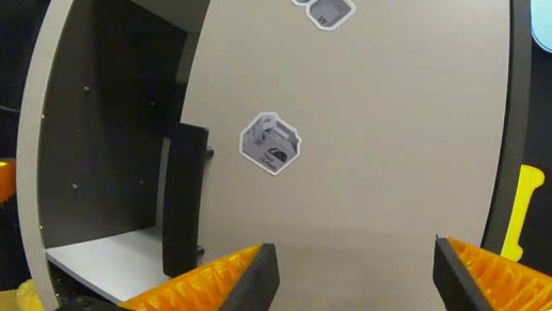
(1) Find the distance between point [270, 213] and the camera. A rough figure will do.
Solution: 10in
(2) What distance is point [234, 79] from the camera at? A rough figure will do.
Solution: 10in
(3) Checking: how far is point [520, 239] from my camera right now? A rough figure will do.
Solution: 28in
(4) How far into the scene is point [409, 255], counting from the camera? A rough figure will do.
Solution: 8in
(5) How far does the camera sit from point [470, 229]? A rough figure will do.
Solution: 8in
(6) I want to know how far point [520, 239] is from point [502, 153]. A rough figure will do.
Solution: 30in
